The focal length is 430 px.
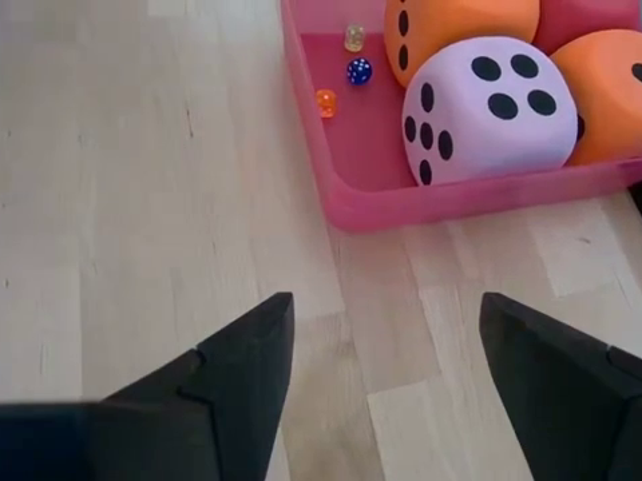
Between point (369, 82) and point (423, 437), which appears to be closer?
point (423, 437)

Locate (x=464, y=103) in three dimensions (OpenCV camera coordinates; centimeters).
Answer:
(7.8, -7.4, 22.8)

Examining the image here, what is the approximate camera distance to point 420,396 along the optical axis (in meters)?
0.245

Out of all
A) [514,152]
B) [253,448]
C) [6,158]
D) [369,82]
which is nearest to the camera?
[253,448]

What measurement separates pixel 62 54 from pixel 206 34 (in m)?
0.096

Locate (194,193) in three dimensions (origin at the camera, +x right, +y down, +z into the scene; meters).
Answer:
(-0.077, -0.029, 0.275)

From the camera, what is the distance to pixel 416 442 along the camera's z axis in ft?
0.773

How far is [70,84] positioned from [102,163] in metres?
0.064

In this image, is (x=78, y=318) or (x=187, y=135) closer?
(x=78, y=318)

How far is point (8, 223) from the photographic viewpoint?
25.3 cm

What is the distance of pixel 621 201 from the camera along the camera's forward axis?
12.49 inches

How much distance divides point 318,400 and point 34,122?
0.792 ft

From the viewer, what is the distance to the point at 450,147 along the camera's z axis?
0.241 m

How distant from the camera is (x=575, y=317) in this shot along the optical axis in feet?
0.905

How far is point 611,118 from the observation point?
24.3cm

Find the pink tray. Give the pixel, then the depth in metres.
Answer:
(368, 201), 0.231 metres

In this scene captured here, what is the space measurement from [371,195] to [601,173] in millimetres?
154

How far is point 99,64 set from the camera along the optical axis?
0.987ft
